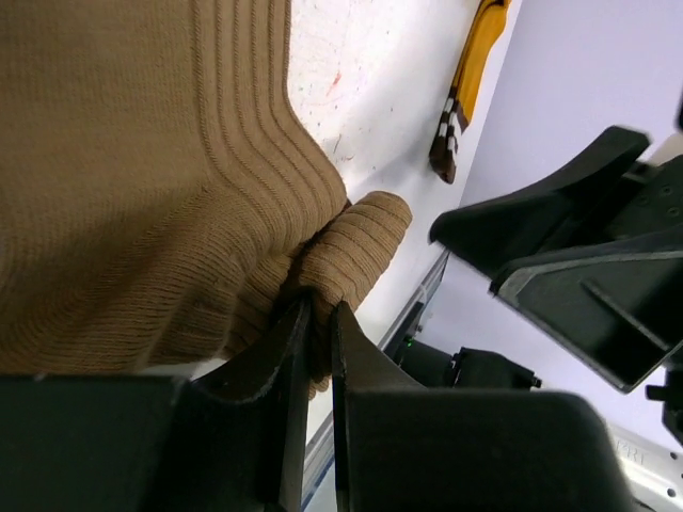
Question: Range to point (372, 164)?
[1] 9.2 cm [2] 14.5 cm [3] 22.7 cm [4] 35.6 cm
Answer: [3]

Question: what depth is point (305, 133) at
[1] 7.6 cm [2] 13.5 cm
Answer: [2]

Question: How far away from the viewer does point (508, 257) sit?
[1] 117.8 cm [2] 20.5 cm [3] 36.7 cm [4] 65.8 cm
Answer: [2]

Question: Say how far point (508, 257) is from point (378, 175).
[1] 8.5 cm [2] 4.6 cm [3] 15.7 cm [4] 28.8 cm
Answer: [1]

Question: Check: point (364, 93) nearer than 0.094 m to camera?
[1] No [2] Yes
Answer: [1]

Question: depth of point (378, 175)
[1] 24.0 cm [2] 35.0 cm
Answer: [1]

